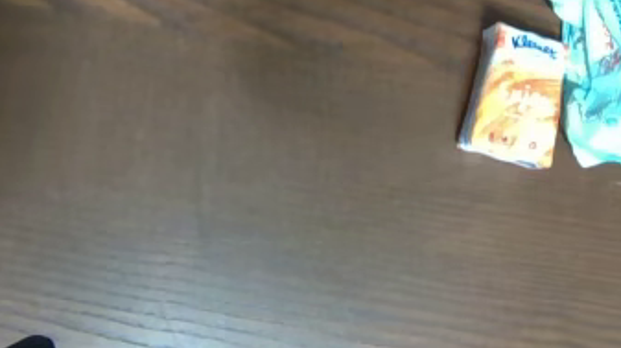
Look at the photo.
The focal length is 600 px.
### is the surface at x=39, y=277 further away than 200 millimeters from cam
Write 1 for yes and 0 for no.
1

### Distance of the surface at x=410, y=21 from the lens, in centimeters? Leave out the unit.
35.7

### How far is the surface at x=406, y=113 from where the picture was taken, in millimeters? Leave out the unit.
355

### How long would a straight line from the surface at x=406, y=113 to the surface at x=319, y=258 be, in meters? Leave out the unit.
0.100

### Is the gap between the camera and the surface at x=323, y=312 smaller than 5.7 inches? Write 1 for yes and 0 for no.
0

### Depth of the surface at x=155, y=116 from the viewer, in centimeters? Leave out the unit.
34.4

